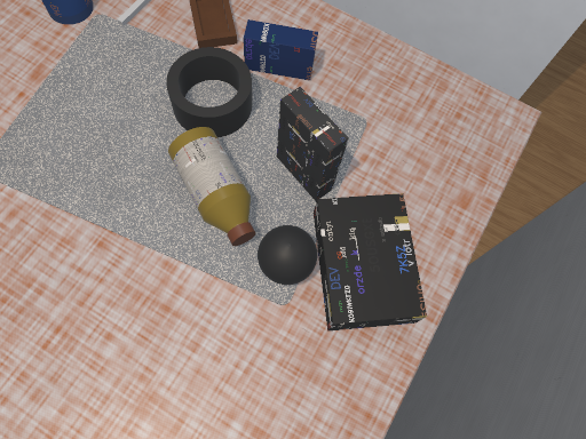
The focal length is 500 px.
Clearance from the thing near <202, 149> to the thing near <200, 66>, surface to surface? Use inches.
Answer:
0.5
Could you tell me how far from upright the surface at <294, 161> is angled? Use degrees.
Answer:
0
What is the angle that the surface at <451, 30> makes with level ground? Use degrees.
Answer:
90
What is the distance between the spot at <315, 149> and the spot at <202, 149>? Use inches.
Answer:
5.3
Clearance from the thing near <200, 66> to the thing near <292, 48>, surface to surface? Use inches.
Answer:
0.7
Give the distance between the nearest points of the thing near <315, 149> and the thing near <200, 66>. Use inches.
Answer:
2.5
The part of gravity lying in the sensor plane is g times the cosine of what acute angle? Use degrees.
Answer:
68
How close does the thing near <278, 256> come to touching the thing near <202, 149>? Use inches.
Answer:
0.4
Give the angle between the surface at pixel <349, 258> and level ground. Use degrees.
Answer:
0
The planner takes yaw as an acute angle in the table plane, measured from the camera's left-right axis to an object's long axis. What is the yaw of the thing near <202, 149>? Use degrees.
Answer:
61
